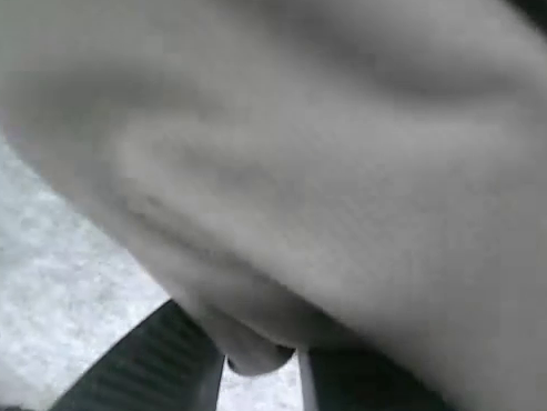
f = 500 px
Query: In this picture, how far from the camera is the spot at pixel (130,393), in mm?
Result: 87mm
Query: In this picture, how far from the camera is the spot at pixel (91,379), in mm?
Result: 90mm
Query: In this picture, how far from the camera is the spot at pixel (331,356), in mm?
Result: 101mm
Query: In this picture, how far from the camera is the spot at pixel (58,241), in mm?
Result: 134mm
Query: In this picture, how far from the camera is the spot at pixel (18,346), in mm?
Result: 178mm
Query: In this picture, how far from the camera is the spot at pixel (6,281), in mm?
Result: 151mm
